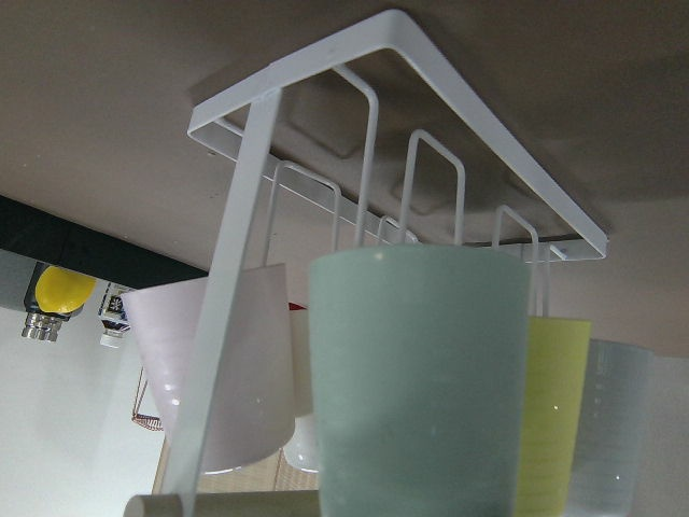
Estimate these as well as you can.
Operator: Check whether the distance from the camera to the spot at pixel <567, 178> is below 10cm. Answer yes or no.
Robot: No
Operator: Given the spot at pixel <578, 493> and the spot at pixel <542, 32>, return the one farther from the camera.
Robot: spot at pixel <578, 493>
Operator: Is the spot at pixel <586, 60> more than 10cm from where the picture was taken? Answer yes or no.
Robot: Yes
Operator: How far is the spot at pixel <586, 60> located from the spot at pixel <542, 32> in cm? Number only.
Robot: 2.1
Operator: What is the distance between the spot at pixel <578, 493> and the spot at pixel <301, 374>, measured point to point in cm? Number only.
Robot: 14.1
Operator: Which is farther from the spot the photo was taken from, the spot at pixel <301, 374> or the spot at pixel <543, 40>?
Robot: spot at pixel <301, 374>
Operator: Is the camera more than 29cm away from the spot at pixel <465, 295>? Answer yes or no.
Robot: No
